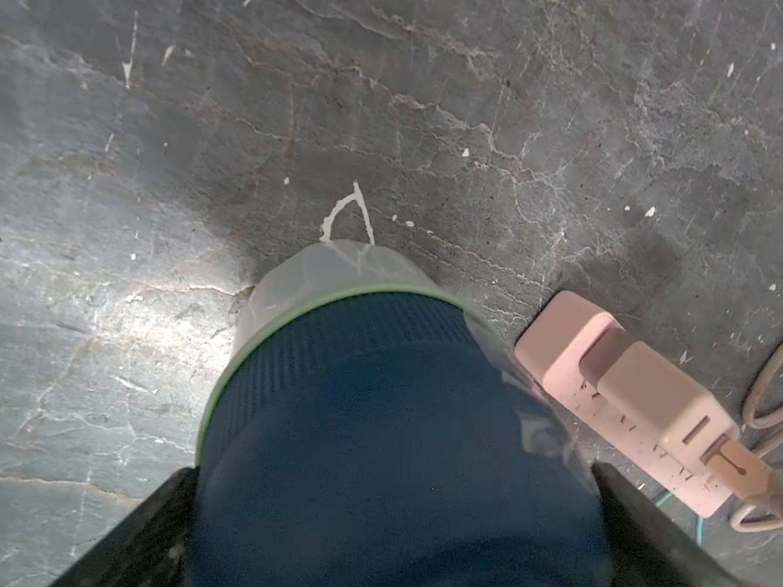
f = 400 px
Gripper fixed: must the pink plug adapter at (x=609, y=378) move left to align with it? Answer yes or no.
yes
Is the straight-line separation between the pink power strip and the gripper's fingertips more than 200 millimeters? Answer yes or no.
no
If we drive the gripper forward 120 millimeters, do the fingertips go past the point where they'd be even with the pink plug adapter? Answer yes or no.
yes
